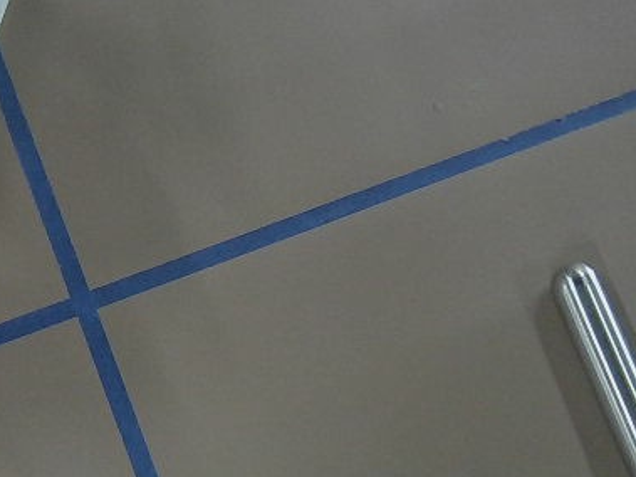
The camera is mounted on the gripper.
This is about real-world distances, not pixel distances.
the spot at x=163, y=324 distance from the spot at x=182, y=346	14 millimetres.
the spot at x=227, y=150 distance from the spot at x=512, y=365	185 millimetres.
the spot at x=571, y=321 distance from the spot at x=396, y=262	94 millimetres.
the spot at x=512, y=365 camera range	402 millimetres.
